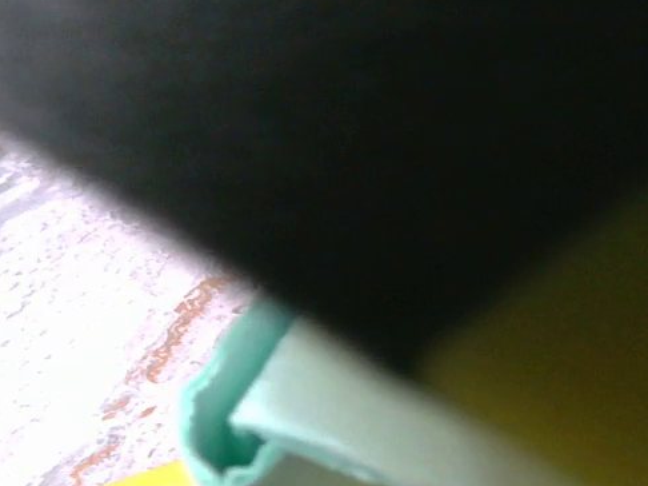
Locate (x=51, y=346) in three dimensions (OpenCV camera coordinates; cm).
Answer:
(-8.9, 3.4, 17.1)

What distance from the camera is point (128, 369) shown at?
16.3cm

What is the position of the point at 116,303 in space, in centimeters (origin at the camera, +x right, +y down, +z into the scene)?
(-7.4, 2.2, 18.6)

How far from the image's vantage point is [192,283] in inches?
7.66

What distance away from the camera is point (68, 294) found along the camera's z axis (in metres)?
0.19

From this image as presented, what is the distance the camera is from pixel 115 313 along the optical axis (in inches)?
7.17

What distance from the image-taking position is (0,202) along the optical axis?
0.24 meters

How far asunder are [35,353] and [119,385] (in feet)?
0.11

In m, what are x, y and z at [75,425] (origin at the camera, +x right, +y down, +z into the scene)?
(-0.070, 0.051, 0.147)

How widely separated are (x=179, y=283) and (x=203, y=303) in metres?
0.01

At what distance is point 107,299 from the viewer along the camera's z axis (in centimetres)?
18.8

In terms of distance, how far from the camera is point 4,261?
20.6cm

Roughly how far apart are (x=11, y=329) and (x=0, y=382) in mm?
23

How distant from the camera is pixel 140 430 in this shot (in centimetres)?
14.5

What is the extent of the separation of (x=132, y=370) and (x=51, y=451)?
0.03 metres

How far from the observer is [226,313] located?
18.2 centimetres
